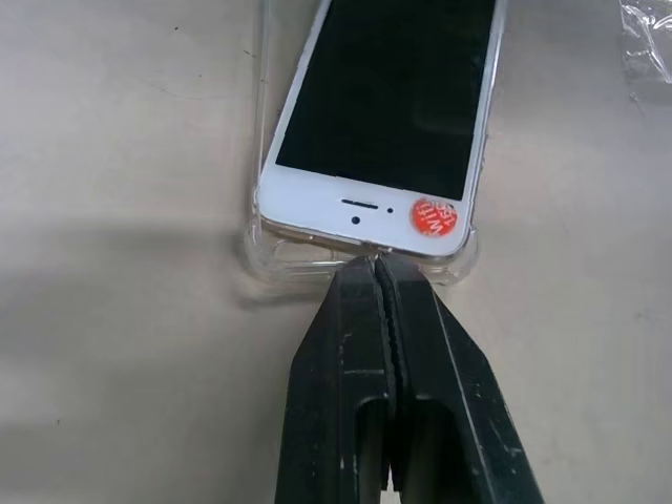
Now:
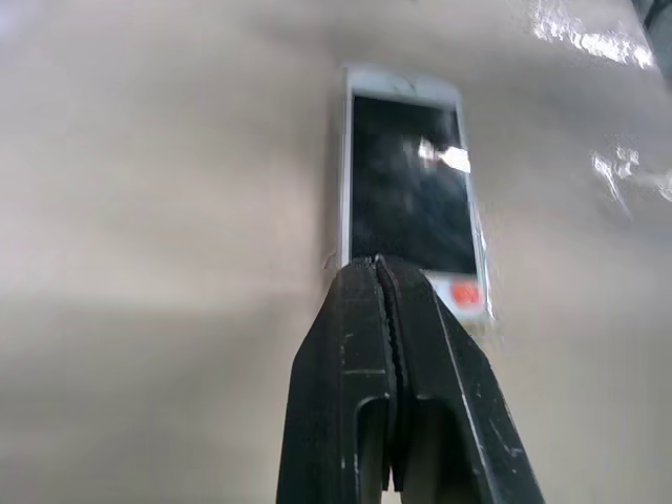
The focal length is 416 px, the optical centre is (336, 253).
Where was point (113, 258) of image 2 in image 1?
out of view
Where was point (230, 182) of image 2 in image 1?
[111, 76]
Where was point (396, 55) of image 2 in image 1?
out of view
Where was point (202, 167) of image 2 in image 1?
[72, 59]
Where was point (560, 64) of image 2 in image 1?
out of view
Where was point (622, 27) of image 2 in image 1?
out of view
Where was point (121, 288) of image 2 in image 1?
out of view
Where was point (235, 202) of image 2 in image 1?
[118, 102]
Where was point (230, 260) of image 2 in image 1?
[110, 181]
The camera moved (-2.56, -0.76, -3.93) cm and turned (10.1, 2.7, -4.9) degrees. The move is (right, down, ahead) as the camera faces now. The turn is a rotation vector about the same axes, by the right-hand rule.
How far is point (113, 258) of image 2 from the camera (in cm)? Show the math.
Match in image 1: out of view, so can't triangulate
Estimated depth ~ 13.7 cm
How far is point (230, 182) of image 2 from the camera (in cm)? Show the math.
Match in image 1: (111, 76)
Lens distortion: small
Corrected for the turn = (111, 76) rotated by (-10.1, -2.7, 4.9) degrees = (112, 136)
Shift in x = 112 - 230 = -118 px
Pixels from centre = 112 - 336 = -224 px
Depth = (focal length * move right - pixels from centre * move ahead) / shift = (416 * (-2.56) - (-224) * (-3.93)) / (-118) = (-1064.96 - 880.32) / (-118) = -1945.28 / (-118) = 16.5 cm
